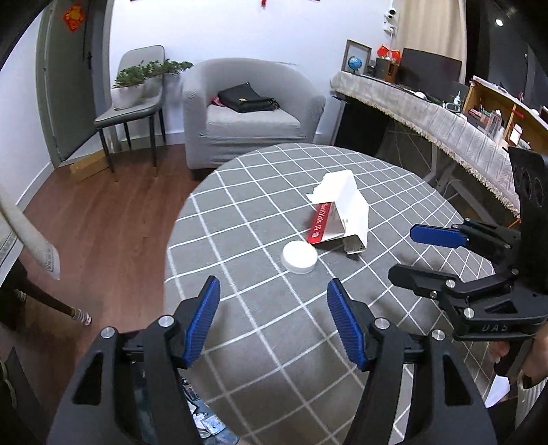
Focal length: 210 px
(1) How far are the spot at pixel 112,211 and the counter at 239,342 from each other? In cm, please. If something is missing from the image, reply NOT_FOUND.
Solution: 112.9 cm.
